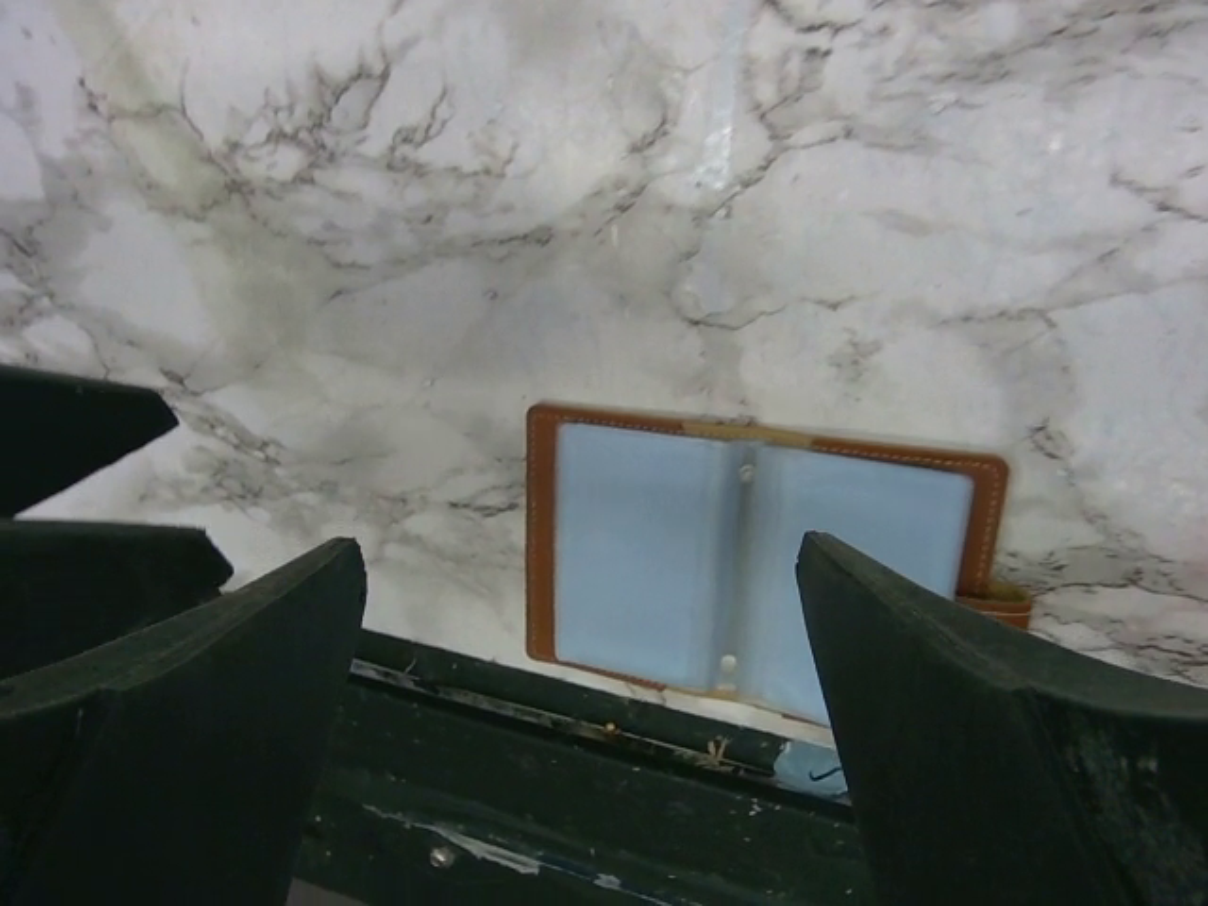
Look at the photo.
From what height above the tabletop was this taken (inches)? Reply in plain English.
The lens's height over the tabletop is 9.6 in.
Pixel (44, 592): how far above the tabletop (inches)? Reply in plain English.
Pixel (44, 592) is 6.5 in above the tabletop.
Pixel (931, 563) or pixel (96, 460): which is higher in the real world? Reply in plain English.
Of pixel (931, 563) and pixel (96, 460), pixel (96, 460) is higher.
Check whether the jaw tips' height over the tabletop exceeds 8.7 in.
no
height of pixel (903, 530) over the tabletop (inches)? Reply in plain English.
Relative to the tabletop, the height of pixel (903, 530) is 0.7 in.
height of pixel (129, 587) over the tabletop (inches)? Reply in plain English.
Pixel (129, 587) is 6.1 in above the tabletop.
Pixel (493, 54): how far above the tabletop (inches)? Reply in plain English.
Pixel (493, 54) is 0.0 in above the tabletop.
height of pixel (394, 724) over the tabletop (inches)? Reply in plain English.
Relative to the tabletop, the height of pixel (394, 724) is 0.0 in.
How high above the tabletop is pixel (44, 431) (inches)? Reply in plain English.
Pixel (44, 431) is 4.3 in above the tabletop.
